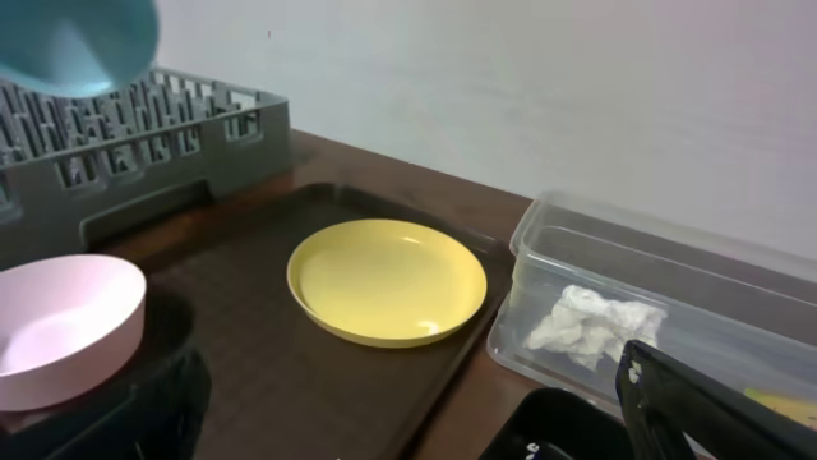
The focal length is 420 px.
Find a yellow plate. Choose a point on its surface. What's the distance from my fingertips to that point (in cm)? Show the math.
Where the fingertips would meet: pixel (403, 380), depth ~ 9.5 cm
Yellow plate: pixel (387, 281), depth ~ 39.9 cm
Ahead = object depth - fingertip depth = 39.9 - 9.5 = 30.4 cm
Right of the fingertips ~ -1.6 cm
Down from the fingertips ~ 1.7 cm
Straight-line distance = sqrt(ahead**2 + right**2 + down**2) = sqrt(30.4**2 + (-1.6)**2 + 1.7**2) = 30.5 cm
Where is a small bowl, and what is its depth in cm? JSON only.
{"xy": [72, 304], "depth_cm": 31.8}
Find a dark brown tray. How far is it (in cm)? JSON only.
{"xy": [327, 398], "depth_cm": 28.5}
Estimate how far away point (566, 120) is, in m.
0.545
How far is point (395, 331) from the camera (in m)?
0.343
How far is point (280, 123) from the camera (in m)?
0.595
